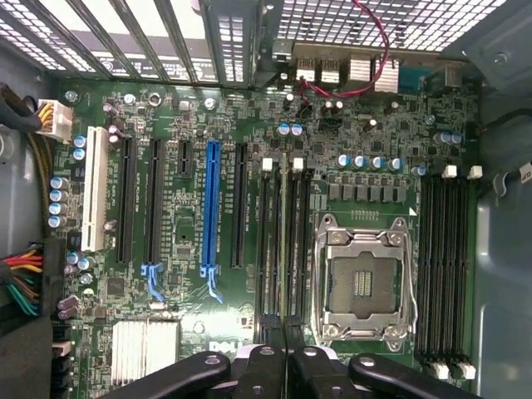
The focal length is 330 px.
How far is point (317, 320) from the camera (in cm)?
24.7
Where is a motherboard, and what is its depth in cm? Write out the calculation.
Location: (214, 209)
Endpoints: (66, 239), (473, 243)
Apparent span = √((473 − 66)² + (243 − 239)²) = 407 px
Real span ≈ 30.9 cm
Depth = focal length × real span / apparent span = 330 × 30.9 / 407 = 25.1 cm
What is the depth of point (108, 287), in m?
0.238
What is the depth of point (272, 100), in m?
0.250
